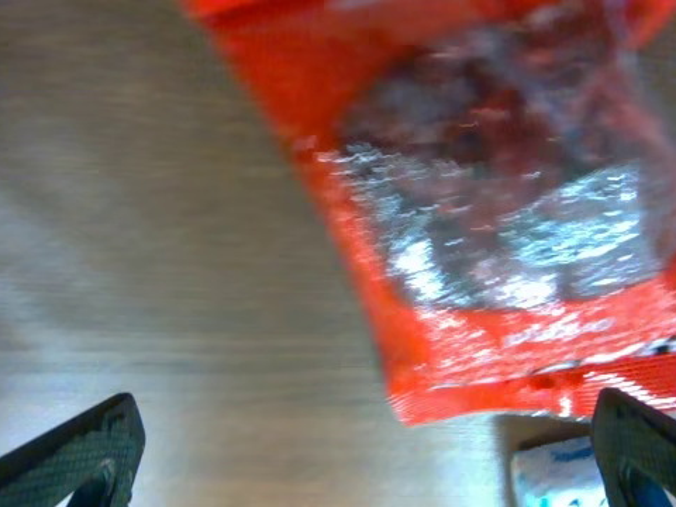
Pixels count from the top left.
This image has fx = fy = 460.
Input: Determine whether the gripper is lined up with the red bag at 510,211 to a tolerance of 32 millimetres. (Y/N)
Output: N
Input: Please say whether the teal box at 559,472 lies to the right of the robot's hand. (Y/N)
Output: Y
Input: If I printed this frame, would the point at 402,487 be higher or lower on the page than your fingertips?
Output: lower
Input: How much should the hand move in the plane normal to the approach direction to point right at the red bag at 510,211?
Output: 1.3 inches right / 1.3 inches up
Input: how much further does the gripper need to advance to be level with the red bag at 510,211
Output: 1.2 inches
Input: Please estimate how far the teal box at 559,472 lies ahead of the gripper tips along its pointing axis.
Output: 2.4 inches
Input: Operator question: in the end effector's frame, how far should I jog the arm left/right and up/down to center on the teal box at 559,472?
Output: 3.2 inches right / 3.7 inches down
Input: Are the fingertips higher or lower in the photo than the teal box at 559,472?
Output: higher
